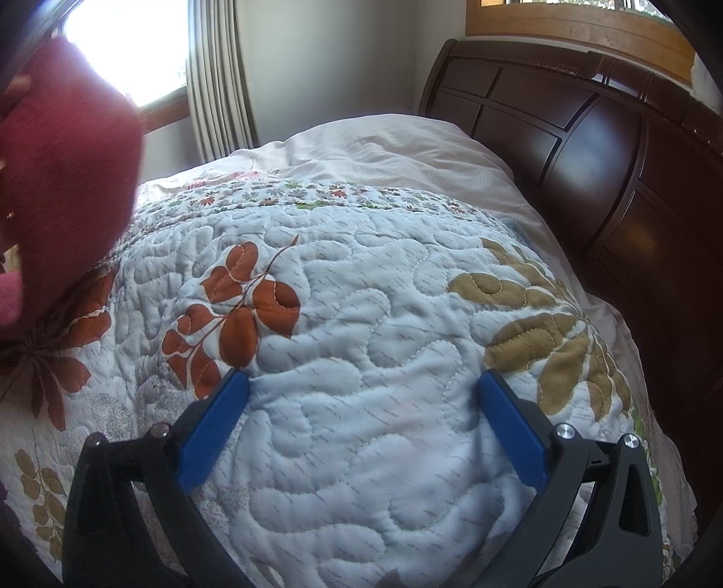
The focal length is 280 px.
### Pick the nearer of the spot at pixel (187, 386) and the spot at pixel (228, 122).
The spot at pixel (187, 386)

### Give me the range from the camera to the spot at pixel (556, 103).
Around 389 mm

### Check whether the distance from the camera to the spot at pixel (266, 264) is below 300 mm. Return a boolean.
True

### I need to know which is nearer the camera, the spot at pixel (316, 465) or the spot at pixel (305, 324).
The spot at pixel (316, 465)

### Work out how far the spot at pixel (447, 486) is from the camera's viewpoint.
Around 72 mm

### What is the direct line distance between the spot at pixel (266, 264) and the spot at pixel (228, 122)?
Around 1564 mm

